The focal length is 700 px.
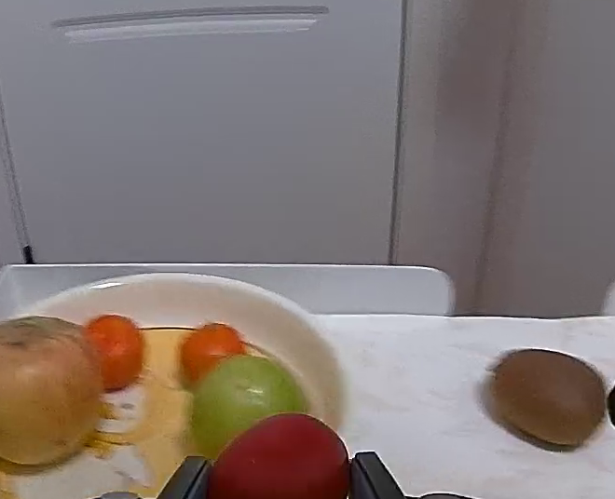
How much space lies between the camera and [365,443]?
33.4 centimetres

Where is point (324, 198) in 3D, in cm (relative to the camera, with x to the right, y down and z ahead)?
(3.3, -9.9, 135.6)

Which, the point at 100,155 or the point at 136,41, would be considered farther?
the point at 100,155

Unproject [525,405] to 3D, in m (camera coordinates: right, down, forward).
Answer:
(0.109, 0.076, 0.329)

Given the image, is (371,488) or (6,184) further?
(6,184)

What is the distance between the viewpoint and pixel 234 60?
1.22m

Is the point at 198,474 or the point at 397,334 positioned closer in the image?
the point at 198,474

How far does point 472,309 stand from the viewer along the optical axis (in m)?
1.50

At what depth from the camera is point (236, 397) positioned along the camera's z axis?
285mm

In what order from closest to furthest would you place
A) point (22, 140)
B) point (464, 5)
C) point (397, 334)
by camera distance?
1. point (397, 334)
2. point (464, 5)
3. point (22, 140)

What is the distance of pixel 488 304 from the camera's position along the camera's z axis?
1382 mm

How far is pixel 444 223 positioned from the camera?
1.38 metres

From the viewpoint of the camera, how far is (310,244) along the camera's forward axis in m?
1.41

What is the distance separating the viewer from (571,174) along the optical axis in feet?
3.04

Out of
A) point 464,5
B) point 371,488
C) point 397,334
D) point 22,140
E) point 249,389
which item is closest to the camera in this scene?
point 371,488

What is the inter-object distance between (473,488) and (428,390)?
0.233 feet

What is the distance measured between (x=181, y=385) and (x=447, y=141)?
1.03m

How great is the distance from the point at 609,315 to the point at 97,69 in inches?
41.63

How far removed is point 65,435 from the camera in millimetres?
287

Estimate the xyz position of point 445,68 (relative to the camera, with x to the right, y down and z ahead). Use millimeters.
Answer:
(251, -331, 1220)

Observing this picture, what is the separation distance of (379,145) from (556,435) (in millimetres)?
1019

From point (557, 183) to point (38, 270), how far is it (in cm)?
79.8

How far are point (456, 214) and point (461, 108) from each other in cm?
22.6
